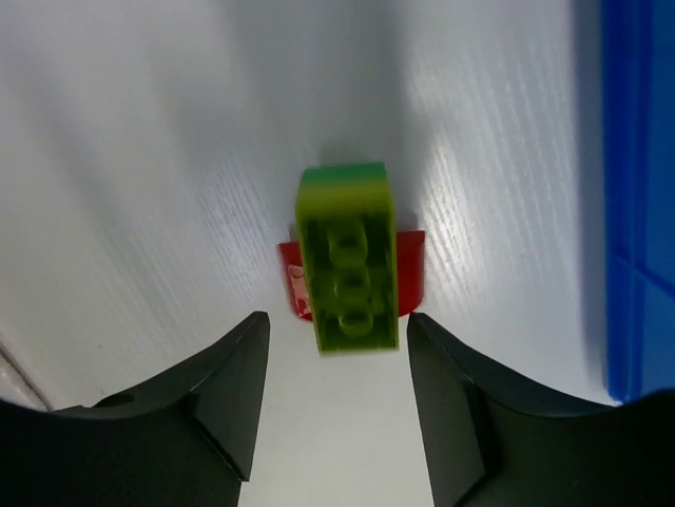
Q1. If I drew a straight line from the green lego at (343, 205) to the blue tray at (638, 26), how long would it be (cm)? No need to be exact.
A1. 11 centimeters

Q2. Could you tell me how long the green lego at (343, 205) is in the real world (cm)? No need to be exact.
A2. 7 centimeters

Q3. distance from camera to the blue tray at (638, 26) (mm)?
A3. 134 millimeters

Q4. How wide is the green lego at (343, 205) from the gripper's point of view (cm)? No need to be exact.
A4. 3 centimeters

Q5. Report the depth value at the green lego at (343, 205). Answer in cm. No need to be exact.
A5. 14 centimeters

